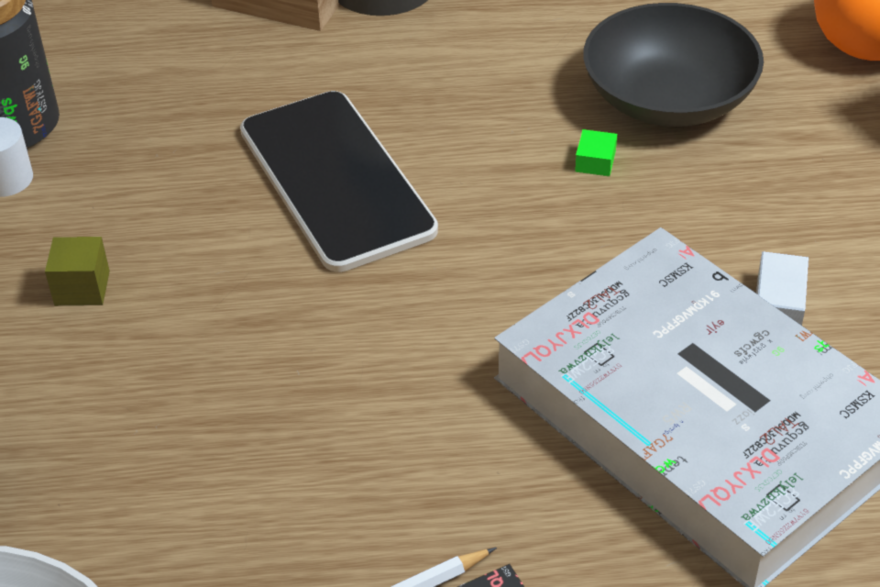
| 3D dist the point at <697, 43> to the bowl located at <673, 62> | 0.8 in |
| 3D distance between the point at <636, 256> and the block located at <77, 271> | 12.3 in |
| distance from the point at <298, 304> to the phone located at <338, 181> | 3.9 in |
